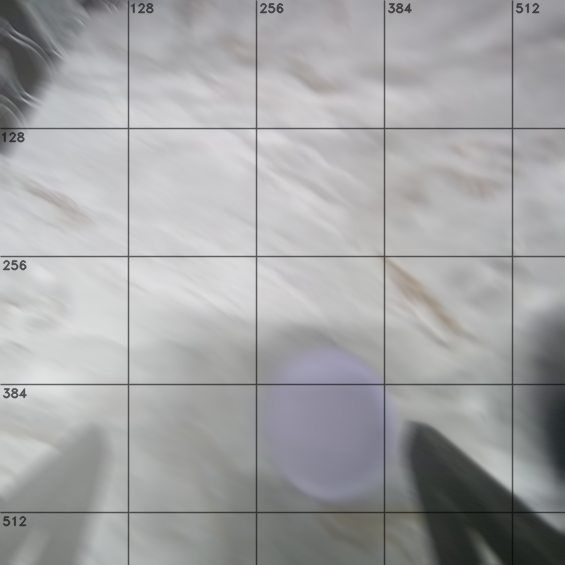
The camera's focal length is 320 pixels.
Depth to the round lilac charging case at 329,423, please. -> ~0.119 m
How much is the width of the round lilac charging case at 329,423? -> ~0.050 m
